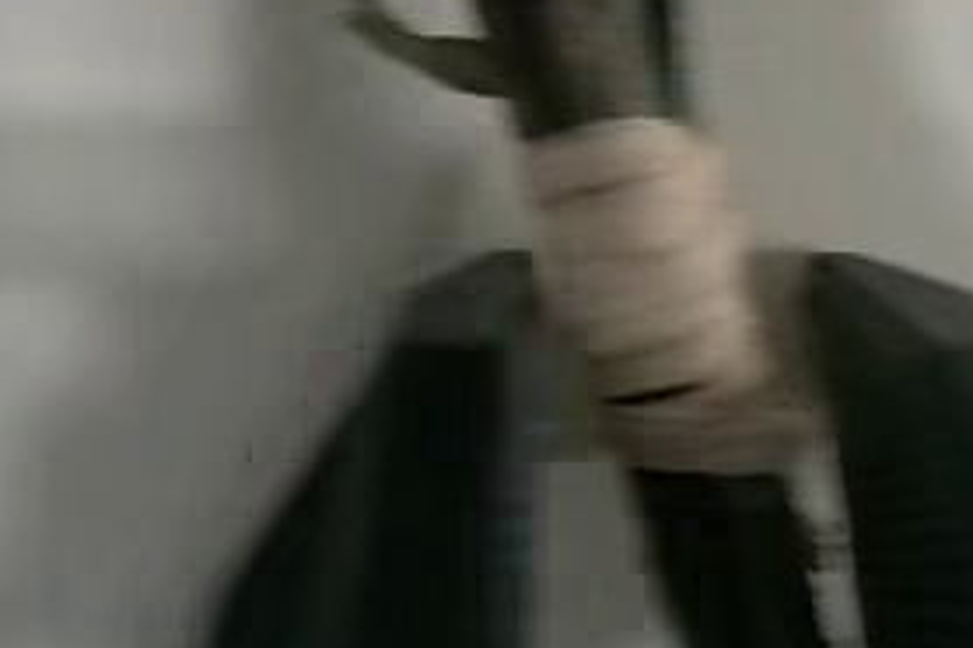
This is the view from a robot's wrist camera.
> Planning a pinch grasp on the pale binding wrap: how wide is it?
I'd put it at 1.4cm.
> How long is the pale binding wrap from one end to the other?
2.4cm.
